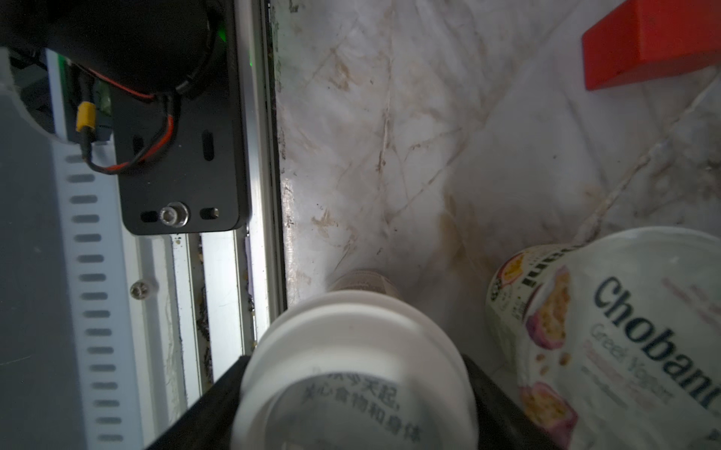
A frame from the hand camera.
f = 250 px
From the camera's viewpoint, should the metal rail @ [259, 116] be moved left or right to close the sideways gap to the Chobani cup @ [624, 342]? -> right
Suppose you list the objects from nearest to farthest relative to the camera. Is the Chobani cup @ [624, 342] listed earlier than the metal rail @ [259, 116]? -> yes
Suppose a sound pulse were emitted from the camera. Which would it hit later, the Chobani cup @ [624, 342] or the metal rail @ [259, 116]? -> the metal rail
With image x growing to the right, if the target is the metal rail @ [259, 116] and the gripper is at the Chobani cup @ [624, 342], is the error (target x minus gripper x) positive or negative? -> negative
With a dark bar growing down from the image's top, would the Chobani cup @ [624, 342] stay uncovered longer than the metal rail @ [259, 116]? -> yes
